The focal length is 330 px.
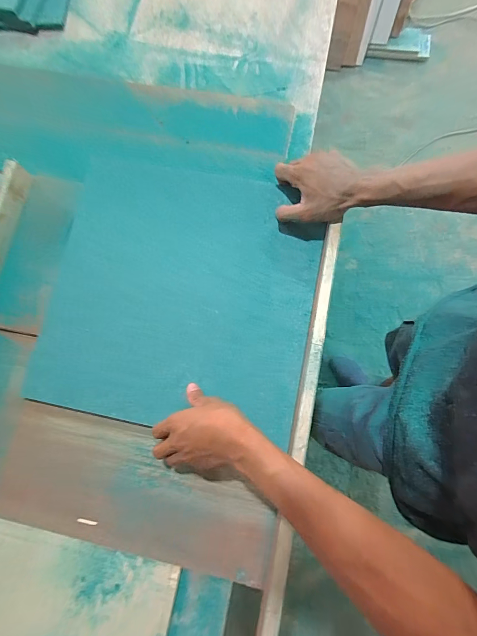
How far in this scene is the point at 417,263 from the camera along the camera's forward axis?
4.346 ft

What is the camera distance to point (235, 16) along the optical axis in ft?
2.06

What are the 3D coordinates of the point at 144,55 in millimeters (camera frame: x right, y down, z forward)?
(-176, -492, 615)

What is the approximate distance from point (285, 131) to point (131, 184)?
279 mm

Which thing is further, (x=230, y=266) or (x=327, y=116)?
(x=327, y=116)

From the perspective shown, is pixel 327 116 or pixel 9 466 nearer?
pixel 9 466

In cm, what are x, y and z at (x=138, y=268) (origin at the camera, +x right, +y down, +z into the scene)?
(-15.4, -7.7, 50.7)

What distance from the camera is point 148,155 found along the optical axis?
55.6cm

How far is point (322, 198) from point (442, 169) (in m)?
0.14

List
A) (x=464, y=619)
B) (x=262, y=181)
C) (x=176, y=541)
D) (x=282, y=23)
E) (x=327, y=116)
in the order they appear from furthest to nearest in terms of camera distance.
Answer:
(x=327, y=116) → (x=282, y=23) → (x=262, y=181) → (x=176, y=541) → (x=464, y=619)

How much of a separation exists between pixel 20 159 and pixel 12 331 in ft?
0.99

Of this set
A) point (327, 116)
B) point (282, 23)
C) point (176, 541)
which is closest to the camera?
point (176, 541)

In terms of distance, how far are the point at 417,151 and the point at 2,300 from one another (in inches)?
64.26

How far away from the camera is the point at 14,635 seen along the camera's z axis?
42.9 centimetres

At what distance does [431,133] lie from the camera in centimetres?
143.5

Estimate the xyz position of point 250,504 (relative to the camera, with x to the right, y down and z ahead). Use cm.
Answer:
(1.7, 25.5, 44.7)

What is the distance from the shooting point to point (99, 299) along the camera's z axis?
1.641 feet

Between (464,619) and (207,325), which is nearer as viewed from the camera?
(464,619)

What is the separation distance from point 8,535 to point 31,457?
0.10 metres

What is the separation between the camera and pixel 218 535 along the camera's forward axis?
17.38 inches

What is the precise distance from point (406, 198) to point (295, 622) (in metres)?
1.39

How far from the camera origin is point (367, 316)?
1.31m

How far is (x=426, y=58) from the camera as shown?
145.7cm
